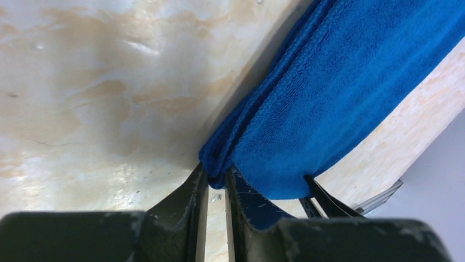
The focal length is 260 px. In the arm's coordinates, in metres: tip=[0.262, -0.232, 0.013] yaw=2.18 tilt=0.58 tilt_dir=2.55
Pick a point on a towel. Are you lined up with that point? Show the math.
Towel: at (370, 38)
Spot straight below the gripper: (215, 167)
Offset right in the image ~ 0.099 m
Offset up in the image ~ 0.060 m
Image right, in the arm's axes = (cos(yaw), sin(yaw)) = (cos(2.18), sin(2.18)) = (-0.572, 0.820)
Image up, in the arm's axes = (-sin(yaw), cos(yaw)) = (-0.820, -0.572)
Move = offset right * image right + offset up * image up = 0.099 * (-0.572, 0.820) + 0.060 * (-0.820, -0.572) = (-0.106, 0.047) m
Goal = tip + move = (0.262, -0.232) + (-0.106, 0.047) = (0.156, -0.185) m
Length of the move = sqrt((-0.106)**2 + 0.047**2) = 0.116 m
Lined up (within 0.02 m)? 0.116 >= 0.02, so no
